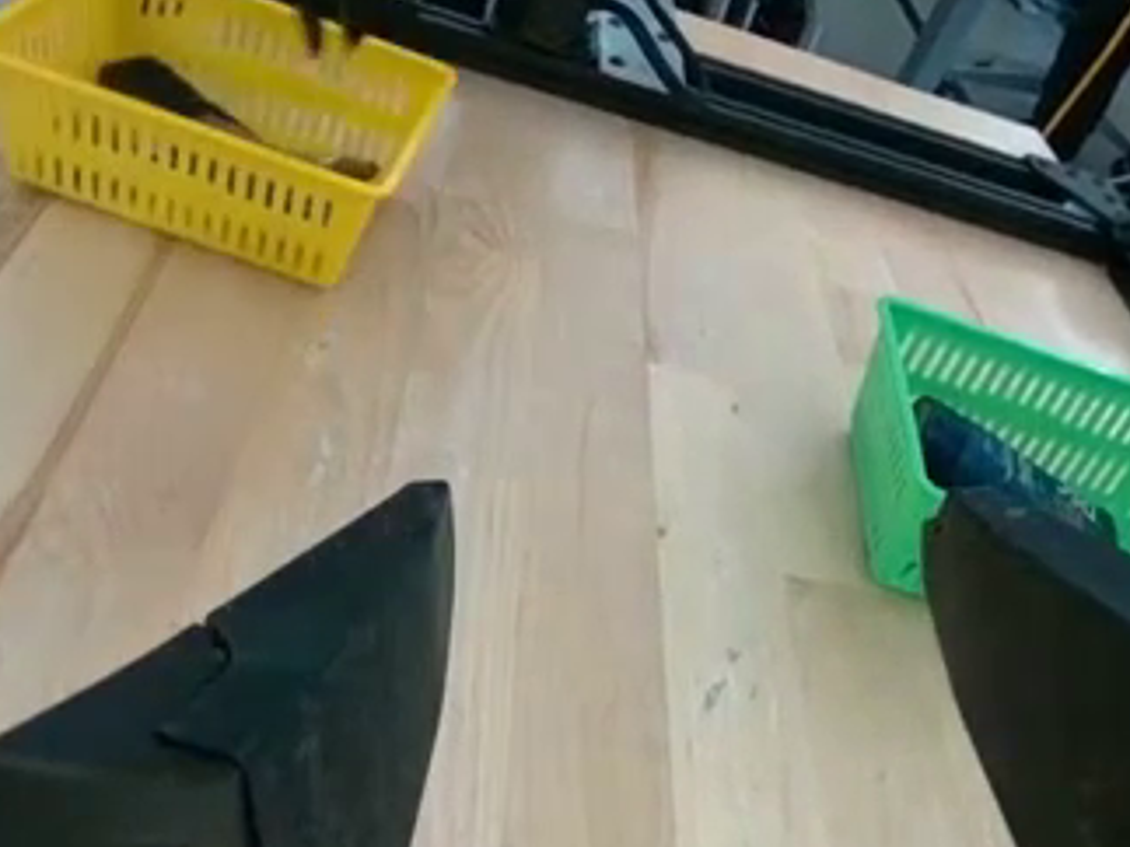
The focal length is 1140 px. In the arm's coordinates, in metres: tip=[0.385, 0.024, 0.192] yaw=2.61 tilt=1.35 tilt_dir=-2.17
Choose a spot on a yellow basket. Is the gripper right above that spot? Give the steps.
Yellow basket: pixel (225, 190)
Where the gripper would land: below the picture
Gap right in the picture ~ -0.099 m
Gap up in the picture ~ 0.278 m
Picture right, in the arm's axes = (cos(yaw), sin(yaw)) = (cos(2.61), sin(2.61)) = (-0.862, 0.507)
Picture up, in the arm's axes = (-sin(yaw), cos(yaw)) = (-0.507, -0.862)
Move = gap right * picture right + gap up * picture up = -0.099 * (-0.862, 0.507) + 0.278 * (-0.507, -0.862) = (-0.056, -0.290) m
Goal = tip + move = (0.385, 0.024) + (-0.056, -0.290) = (0.329, -0.266) m
Distance to move = sqrt((-0.056)**2 + (-0.290)**2) = 0.295 m
Lined up (within 0.02 m)? 0.295 >= 0.02, so no
